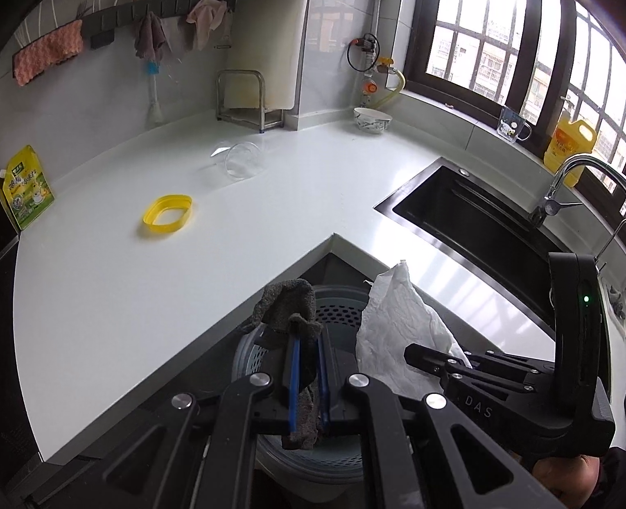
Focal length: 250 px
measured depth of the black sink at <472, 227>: 619 millimetres
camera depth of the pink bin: no pink bin in view
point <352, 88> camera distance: 697 millimetres
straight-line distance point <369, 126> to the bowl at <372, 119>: 27 millimetres
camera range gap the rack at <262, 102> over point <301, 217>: 170 millimetres
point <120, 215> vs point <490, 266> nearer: point <120, 215>
